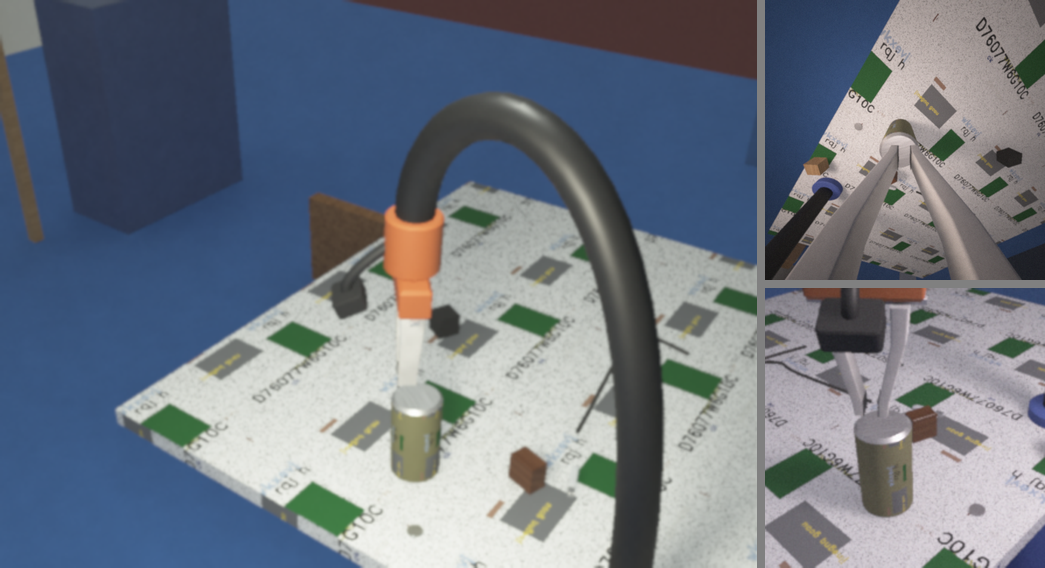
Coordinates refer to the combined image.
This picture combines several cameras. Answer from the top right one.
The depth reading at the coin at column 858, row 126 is 10.2 inches.
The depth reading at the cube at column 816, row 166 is 10.4 inches.
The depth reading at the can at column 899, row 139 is 5.8 inches.
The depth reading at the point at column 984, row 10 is 7.2 inches.
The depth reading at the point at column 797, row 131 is 42.7 inches.
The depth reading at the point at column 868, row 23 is 30.2 inches.
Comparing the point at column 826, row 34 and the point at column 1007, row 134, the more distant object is the point at column 826, row 34.
